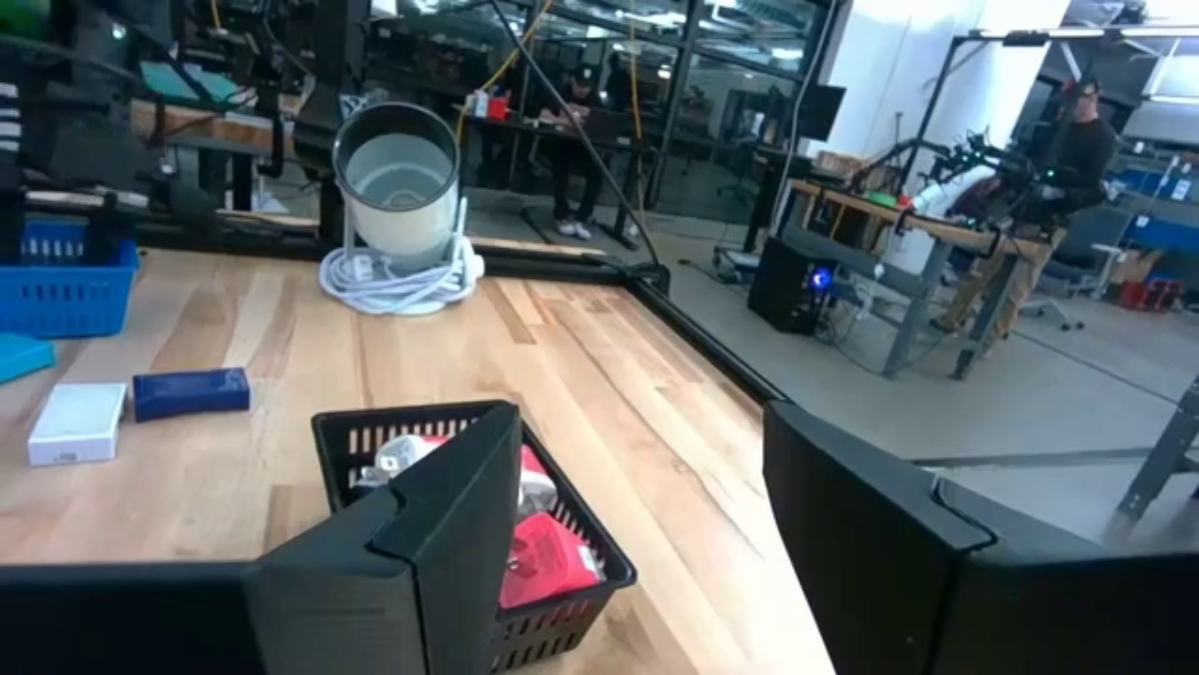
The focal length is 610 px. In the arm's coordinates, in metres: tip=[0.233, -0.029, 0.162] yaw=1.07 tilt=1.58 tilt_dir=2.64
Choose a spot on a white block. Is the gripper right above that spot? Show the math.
White block: pixel (72, 437)
Going straight down, the gripper lands: below the picture
Offset right in the picture ≈ -0.269 m
Offset up in the picture ≈ 0.187 m
Picture right, in the arm's axes = (cos(yaw), sin(yaw)) = (cos(1.07), sin(1.07)) = (0.480, 0.877)
Picture up, in the arm's axes = (-sin(yaw), cos(yaw)) = (-0.877, 0.480)
Move = offset right × picture right + offset up × picture up = -0.269 × (0.480, 0.877) + 0.187 × (-0.877, 0.480) = (-0.293, -0.146) m
New position = tip + move = (0.233, -0.029) + (-0.293, -0.146) = (-0.060, -0.175) m
Length of the move = √((-0.293)² + (-0.146)²) = 0.327 m
Lined up (within 0.02 m)? 0.327 ≥ 0.02, so no
